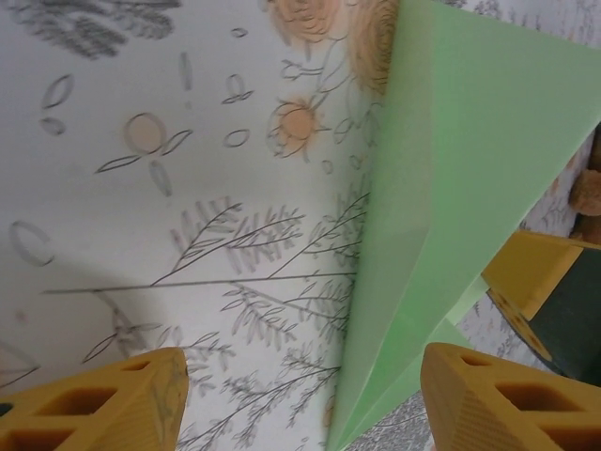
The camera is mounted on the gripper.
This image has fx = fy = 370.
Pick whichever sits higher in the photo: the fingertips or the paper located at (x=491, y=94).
The paper located at (x=491, y=94)
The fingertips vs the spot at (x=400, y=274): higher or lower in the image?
Lower
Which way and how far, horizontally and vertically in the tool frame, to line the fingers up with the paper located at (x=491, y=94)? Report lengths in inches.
Right 2.3 inches; up 2.3 inches
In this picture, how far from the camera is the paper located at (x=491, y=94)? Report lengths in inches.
About 4.5 inches
